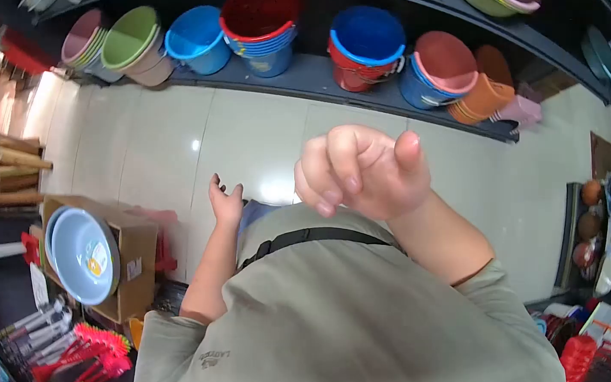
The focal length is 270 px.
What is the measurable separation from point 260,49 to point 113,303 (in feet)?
3.894

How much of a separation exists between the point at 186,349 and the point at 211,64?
150.4cm

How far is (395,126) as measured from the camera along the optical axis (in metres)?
1.554

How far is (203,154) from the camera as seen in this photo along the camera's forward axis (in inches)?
60.83

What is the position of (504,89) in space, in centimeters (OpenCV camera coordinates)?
(108.7, -54.9, 107.1)

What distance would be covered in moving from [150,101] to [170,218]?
764 millimetres

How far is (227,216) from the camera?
52.5 centimetres

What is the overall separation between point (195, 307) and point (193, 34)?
1329 millimetres

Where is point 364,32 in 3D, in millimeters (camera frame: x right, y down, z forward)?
(283, -803, 1146)

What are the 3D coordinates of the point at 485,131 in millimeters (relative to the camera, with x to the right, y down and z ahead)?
(1245, -407, 1499)

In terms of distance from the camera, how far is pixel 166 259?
1423mm

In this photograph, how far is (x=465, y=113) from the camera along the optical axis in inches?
51.87

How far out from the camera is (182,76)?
4.664 ft

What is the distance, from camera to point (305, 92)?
1445mm

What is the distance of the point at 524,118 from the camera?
1.212 m

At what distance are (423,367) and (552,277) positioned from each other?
258.5 centimetres

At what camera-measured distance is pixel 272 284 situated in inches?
11.89
